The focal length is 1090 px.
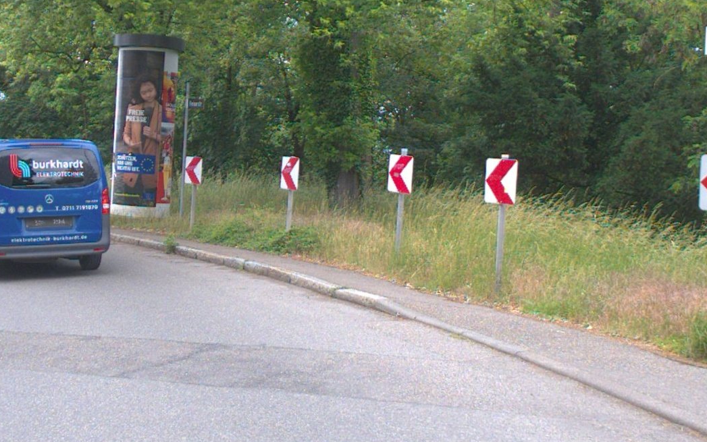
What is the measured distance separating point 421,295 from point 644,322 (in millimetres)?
2832

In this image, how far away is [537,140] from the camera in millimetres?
19805

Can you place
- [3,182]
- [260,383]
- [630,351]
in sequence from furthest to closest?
1. [3,182]
2. [630,351]
3. [260,383]

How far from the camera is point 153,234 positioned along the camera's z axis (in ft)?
68.9

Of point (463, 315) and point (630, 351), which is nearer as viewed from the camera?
point (630, 351)

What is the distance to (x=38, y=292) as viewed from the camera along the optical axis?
13.4 m

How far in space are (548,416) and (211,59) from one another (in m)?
29.9

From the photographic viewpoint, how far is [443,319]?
418 inches

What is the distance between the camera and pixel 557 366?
852 cm

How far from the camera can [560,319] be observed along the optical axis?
1106 cm

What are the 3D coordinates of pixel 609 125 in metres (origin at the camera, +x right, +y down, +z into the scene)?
(4.87, -1.74, 21.19)

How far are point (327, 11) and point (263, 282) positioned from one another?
7195mm

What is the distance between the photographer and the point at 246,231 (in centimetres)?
1911

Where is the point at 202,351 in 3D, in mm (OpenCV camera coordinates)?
(-1289, 1062, 9329)

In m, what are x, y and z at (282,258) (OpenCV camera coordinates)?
(-1.05, 0.52, 16.18)

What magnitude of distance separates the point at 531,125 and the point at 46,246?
30.0 feet

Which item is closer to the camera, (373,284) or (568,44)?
(373,284)

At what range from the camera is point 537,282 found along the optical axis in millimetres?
12399

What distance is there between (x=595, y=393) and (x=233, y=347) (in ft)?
10.7

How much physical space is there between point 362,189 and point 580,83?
5.13 meters

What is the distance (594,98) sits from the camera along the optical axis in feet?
67.6

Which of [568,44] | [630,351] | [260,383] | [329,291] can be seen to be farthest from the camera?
[568,44]

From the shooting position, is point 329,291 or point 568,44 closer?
point 329,291
